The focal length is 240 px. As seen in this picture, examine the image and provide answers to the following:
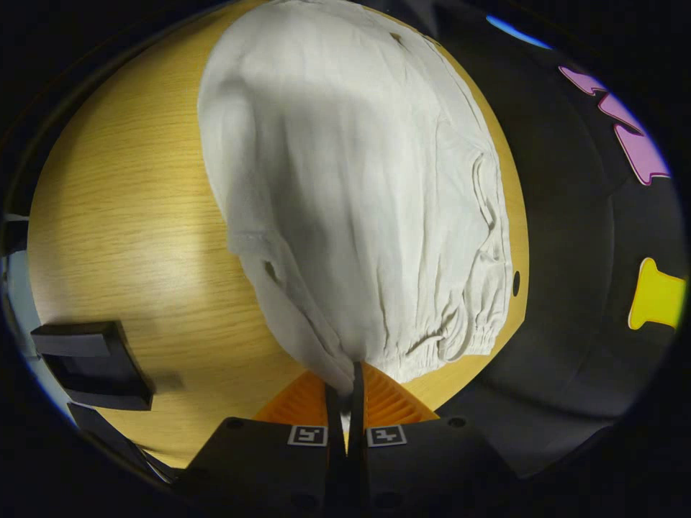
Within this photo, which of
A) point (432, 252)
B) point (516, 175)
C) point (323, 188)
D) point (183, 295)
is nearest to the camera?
point (183, 295)

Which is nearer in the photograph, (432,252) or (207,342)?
(207,342)

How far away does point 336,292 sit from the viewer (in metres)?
0.135

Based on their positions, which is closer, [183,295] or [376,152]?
[183,295]

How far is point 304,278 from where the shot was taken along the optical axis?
0.407 ft

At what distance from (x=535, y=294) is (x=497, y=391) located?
29.8 centimetres

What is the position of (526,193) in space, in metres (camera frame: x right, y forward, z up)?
(0.451, 0.421, 0.186)

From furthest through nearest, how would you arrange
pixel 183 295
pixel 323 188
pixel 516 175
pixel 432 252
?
pixel 516 175
pixel 432 252
pixel 323 188
pixel 183 295

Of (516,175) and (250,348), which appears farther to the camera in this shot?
(516,175)

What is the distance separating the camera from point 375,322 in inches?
5.85

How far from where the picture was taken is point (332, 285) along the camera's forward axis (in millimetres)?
133

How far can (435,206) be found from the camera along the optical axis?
0.606ft

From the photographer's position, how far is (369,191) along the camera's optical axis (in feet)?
0.477

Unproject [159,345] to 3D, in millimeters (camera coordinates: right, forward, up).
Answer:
(-98, 84, -51)

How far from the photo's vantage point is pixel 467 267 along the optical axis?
0.681 feet

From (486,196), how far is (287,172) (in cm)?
26.4

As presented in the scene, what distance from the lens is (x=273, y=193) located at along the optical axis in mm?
114

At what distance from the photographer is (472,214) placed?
22.2 centimetres

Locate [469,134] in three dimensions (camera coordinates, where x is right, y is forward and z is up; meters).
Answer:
(0.180, 0.251, 0.204)

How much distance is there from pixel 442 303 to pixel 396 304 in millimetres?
58

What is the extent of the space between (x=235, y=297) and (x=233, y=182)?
67mm

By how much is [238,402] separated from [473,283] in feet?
0.780

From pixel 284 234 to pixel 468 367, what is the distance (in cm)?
34.4
